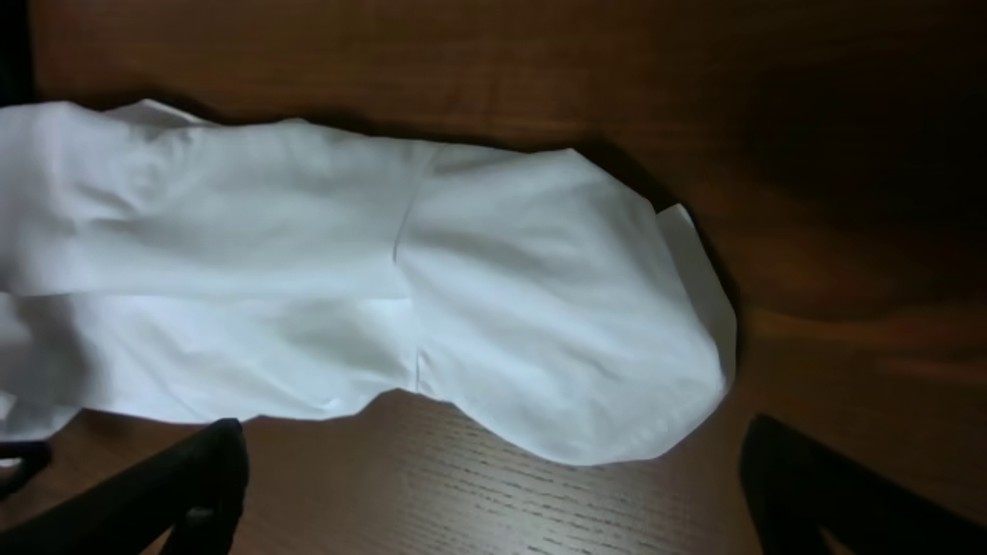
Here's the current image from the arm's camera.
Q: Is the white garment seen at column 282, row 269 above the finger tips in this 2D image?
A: yes
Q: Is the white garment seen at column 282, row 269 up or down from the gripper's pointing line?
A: down
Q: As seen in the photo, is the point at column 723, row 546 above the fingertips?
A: no
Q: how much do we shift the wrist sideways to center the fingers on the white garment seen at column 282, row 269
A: 4.1 inches to the left
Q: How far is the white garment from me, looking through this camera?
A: approximately 9.8 inches
